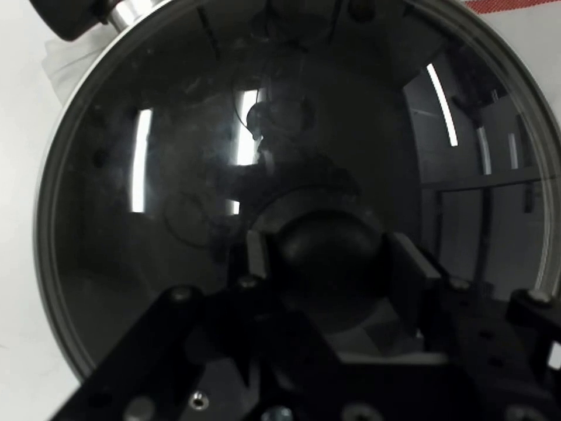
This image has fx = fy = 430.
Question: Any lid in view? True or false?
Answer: True.

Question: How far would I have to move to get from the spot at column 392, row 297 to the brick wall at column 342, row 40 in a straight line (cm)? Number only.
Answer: Not visible.

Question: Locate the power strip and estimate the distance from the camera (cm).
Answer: Can't see any power strip.

